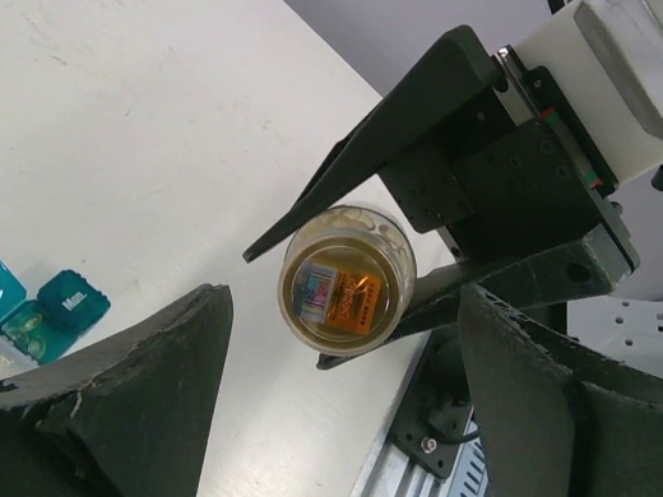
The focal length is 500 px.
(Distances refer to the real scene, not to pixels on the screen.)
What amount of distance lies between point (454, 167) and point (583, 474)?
0.148 m

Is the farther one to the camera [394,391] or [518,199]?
[394,391]

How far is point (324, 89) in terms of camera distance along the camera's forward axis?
577 millimetres

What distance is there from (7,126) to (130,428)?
0.381m

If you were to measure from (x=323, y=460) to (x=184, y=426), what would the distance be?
32.1cm

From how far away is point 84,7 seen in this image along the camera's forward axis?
17.84 inches

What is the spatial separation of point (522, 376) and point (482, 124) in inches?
4.86

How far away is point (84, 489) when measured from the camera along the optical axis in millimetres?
70

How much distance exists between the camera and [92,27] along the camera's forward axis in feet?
1.471

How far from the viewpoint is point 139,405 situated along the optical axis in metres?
0.085

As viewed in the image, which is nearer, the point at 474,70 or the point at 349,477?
the point at 474,70

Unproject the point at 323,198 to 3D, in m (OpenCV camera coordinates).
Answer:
(-0.003, -0.019, 0.193)

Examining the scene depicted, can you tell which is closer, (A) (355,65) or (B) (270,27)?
(B) (270,27)

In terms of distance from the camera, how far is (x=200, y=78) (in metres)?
0.490

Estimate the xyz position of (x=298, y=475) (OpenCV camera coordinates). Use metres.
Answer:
(-0.025, 0.173, 0.385)

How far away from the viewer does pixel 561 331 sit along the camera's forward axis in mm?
380

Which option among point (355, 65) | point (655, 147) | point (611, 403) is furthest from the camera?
point (355, 65)

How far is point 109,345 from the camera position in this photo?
0.095 meters

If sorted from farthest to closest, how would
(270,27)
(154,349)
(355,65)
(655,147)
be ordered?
(355,65), (270,27), (655,147), (154,349)

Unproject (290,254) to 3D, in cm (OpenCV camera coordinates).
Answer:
(-1.3, 0.2, 16.3)

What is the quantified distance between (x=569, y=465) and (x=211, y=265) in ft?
1.219

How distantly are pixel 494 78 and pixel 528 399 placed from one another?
108mm

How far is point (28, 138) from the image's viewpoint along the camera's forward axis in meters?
0.381
